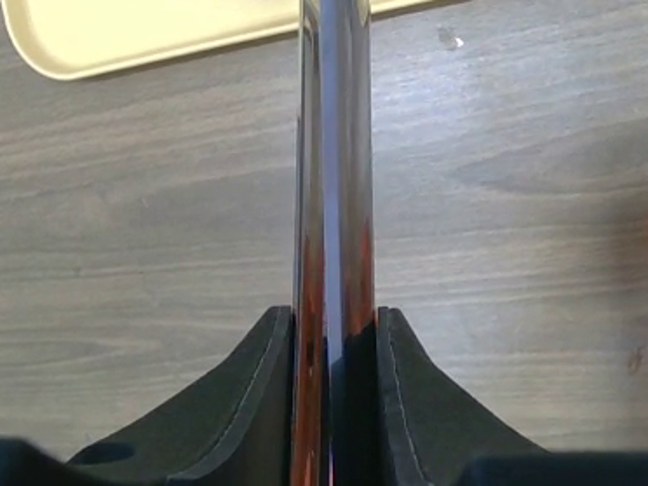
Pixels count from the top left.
Query: Need depth of point x=499, y=4 from the camera. Tell me briefly.
Result: About 0.266 m from the camera.
Query: camera-to-point x=37, y=363 minus camera-to-point x=601, y=263? Tell me briefly.
Result: Point x=37, y=363 sits 0.129 m further back.
Query: Camera distance of point x=23, y=74? Tell me briefly.
Result: It's 0.363 m away.
Query: Point x=357, y=431 or point x=290, y=220: which one is nearer the camera? Tell me briefly.
Result: That would be point x=357, y=431.
Query: How much distance separates the camera from point x=434, y=453? Tell me briefly.
Result: 0.072 m or so.
Query: I need the actual distance from point x=499, y=4 to point x=290, y=220, not the on-screen one. Tell me briefly.
Result: My estimate is 0.131 m.
Query: How far is point x=37, y=363 from point x=357, y=431? Tell me briefly.
Result: About 0.333 m, straight-line.
